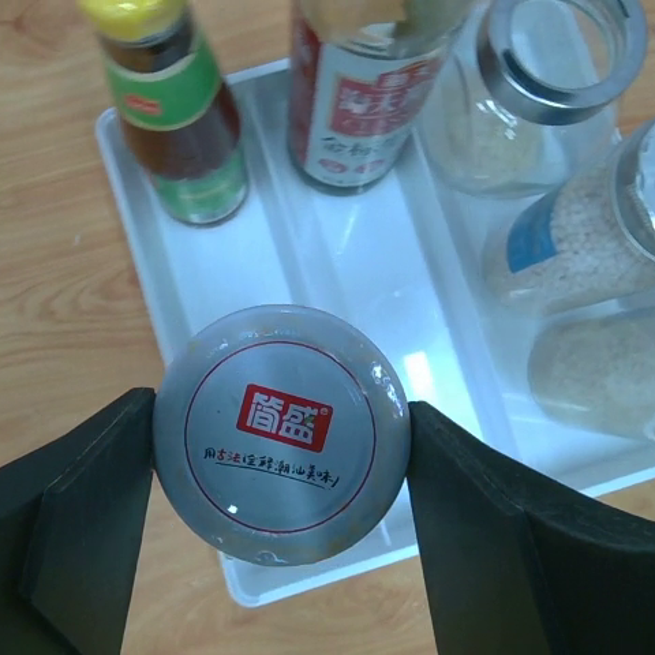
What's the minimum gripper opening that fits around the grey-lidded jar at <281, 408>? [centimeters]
6 centimeters.
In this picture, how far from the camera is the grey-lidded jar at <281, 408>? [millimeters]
135 millimeters.
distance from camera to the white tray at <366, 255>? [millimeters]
345 millimeters.
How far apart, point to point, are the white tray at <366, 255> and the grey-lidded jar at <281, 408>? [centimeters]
22 centimeters.
